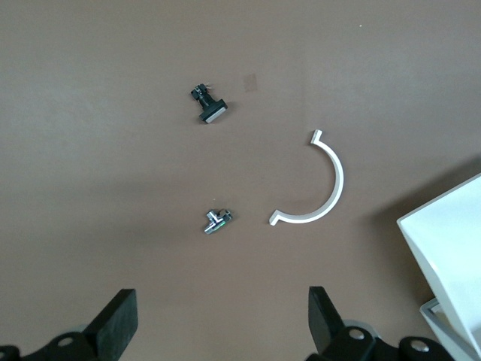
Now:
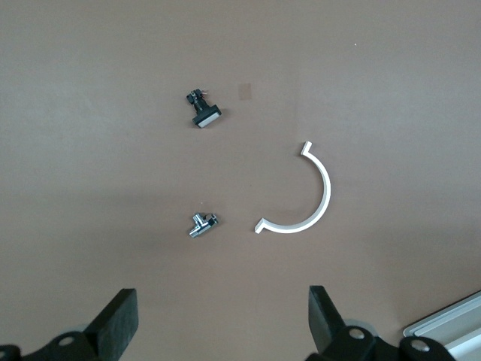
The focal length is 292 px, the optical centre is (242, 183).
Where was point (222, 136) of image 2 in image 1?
[230, 130]
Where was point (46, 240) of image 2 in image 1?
[59, 248]
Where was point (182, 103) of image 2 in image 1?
[187, 99]
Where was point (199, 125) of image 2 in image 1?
[206, 121]
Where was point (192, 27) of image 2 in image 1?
[191, 19]
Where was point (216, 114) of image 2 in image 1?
[223, 109]
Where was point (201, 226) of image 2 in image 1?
[216, 223]
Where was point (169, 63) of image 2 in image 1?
[170, 58]
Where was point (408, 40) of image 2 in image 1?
[415, 18]
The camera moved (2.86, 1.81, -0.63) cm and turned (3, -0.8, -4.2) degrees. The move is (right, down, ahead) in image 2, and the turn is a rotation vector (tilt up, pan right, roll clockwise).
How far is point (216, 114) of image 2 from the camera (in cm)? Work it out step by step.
Same point in image 1: (223, 109)
Lens distortion: small
With the camera's turn undone = (223, 109) rotated by (-3, 0.8, 4.2) degrees = (232, 124)
Shift in x = 232 - 216 = 16 px
Pixels from centre = 232 - 242 = -10 px
Depth = (focal length * move right - pixels from centre * move ahead) / shift = (292 * 2.86 - (-10) * (-0.63)) / 16 = (835.12 - 6.3) / 16 = 828.82 / 16 = 51.8 cm
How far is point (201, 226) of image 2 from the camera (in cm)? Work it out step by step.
Same point in image 1: (216, 223)
Lens distortion: small
With the camera's turn undone = (216, 223) rotated by (-3, 0.8, 4.2) degrees = (216, 237)
Shift in x = 216 - 201 = 15 px
Pixels from centre = 216 - 242 = -26 px
Depth = (focal length * move right - pixels from centre * move ahead) / shift = (292 * 2.86 - (-26) * (-0.63)) / 15 = (835.12 - 16.38) / 15 = 818.74 / 15 = 54.6 cm
